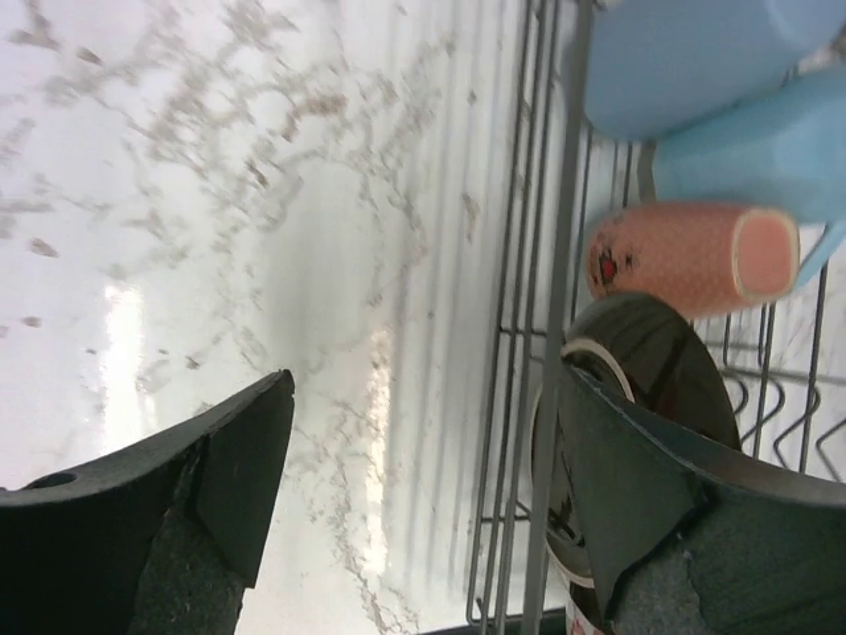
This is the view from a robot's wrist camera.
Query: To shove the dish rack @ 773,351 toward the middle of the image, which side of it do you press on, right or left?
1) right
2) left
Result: 1
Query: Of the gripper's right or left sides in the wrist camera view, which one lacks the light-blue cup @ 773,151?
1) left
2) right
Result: 1
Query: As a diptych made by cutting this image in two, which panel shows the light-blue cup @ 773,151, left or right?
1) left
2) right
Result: 2
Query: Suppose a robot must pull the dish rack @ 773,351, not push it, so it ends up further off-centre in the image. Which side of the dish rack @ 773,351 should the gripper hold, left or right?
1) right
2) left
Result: 1
